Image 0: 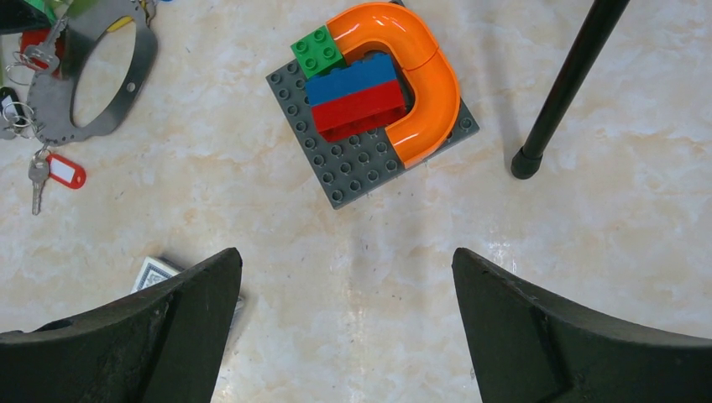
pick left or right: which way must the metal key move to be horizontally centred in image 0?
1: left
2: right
2
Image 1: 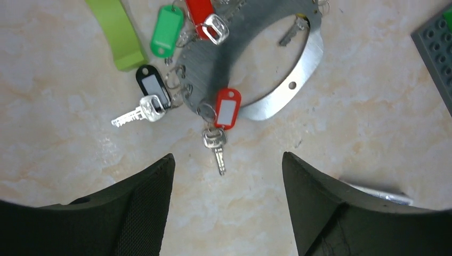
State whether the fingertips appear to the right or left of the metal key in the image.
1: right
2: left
2
